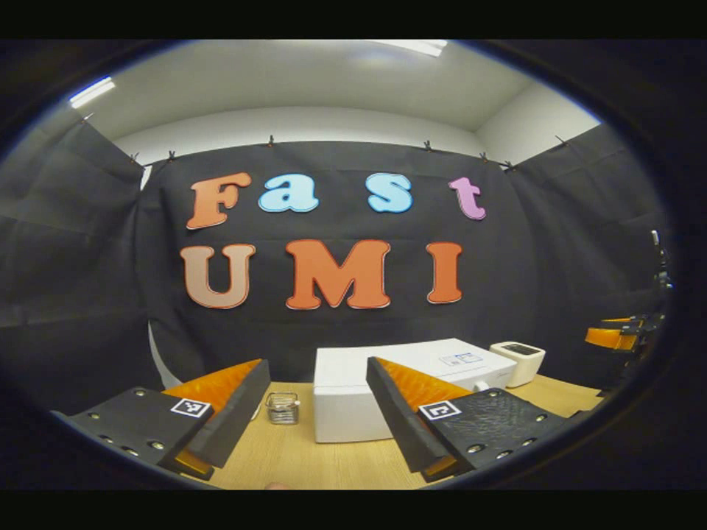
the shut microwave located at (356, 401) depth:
378 millimeters
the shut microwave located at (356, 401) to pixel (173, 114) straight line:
2015 millimeters
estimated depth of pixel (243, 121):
1111 millimeters
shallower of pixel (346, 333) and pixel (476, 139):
Pixel (346, 333)
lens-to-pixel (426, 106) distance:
1360 millimeters
